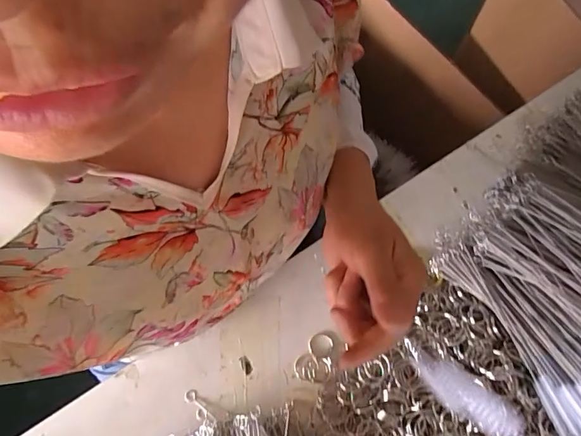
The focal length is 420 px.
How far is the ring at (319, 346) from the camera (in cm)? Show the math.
Opposite edges: (308, 345), (334, 345)
Physical span: about 2.7 cm
Span in pixels = 334 - 308 = 26 px
Distance = focal length * physical span / span in pixels = 420 * 2.7 / 26 = 43.6 cm
